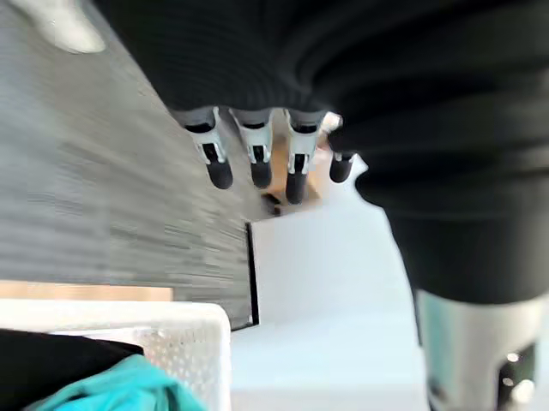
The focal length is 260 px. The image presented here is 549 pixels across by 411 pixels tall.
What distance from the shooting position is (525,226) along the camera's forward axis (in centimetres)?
7.0

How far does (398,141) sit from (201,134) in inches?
4.31

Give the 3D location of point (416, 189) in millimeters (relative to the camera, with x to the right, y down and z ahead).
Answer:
(38, -7, 73)

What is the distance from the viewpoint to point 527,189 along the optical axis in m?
0.063

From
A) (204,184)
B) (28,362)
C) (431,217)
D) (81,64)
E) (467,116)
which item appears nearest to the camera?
(467,116)

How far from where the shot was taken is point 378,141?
0.064 metres

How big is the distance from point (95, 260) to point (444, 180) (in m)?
1.122

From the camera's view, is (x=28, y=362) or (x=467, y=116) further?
(x=28, y=362)

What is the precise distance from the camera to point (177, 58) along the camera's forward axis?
69mm

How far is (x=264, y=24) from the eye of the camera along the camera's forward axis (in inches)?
2.25

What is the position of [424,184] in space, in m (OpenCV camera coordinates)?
(0.039, -0.008, 0.071)

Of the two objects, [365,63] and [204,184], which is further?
[204,184]

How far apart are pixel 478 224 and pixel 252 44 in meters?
0.077

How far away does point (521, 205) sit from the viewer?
0.215ft

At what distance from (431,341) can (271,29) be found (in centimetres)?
12.0

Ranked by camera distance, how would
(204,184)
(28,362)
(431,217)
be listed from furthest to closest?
1. (204,184)
2. (28,362)
3. (431,217)

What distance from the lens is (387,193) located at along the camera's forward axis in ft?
0.256

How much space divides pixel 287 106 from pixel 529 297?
98 mm

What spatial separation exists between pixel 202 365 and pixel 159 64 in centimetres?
32.4

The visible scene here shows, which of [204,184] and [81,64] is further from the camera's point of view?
[204,184]

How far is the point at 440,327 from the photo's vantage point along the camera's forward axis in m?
0.098

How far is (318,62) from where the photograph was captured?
0.198 ft

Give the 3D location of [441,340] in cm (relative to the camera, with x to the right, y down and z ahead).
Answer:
(6.1, 4.8, 10.0)
